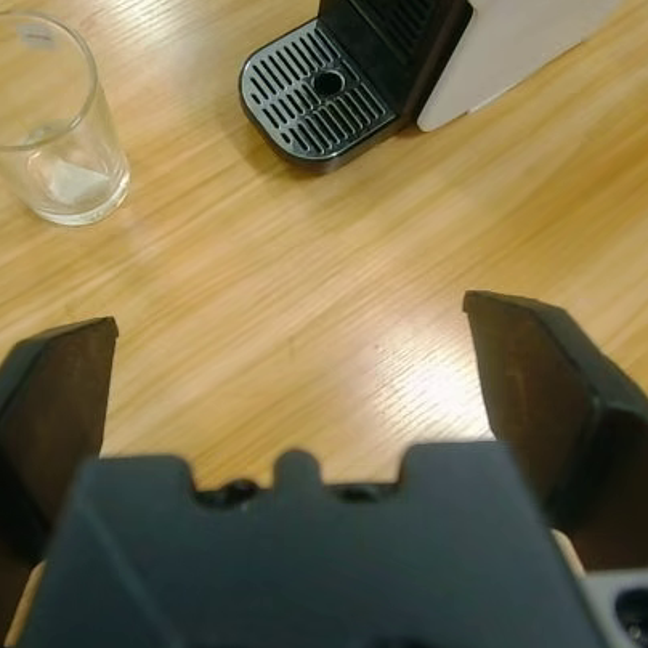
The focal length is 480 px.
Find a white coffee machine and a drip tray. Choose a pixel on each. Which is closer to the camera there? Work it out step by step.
White coffee machine: pixel (430, 26), depth: about 23.3 cm
Drip tray: pixel (313, 103), depth: about 29.1 cm
Compare the depths: 23.3 < 29.1
Closer: white coffee machine
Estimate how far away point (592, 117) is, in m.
0.34
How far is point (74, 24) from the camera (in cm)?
31.0
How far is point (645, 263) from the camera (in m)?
0.32
